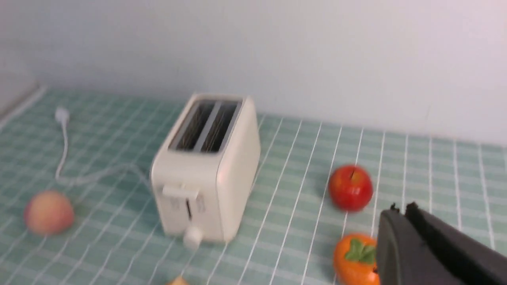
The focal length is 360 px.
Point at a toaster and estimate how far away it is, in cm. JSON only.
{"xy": [204, 164], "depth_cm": 54.4}
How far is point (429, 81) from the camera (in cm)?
72.8
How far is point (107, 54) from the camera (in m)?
0.938
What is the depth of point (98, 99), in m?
1.054
